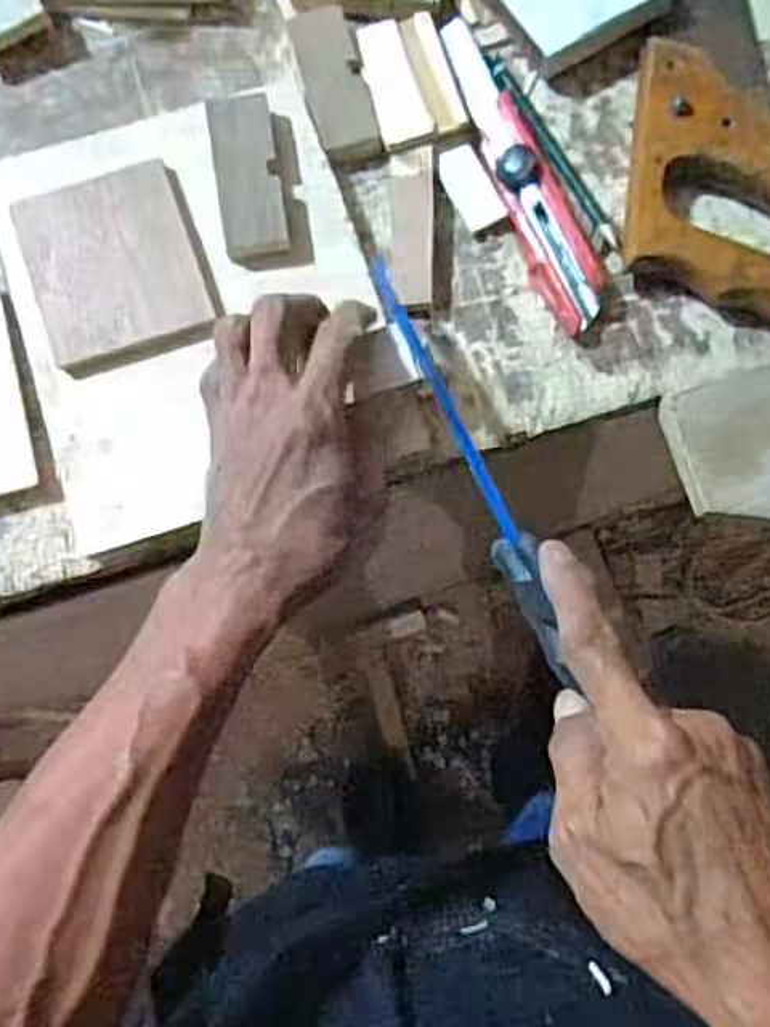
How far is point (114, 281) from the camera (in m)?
0.425
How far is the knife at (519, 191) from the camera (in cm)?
46.5
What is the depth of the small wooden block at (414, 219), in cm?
45.7
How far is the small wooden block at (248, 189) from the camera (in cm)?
44.3
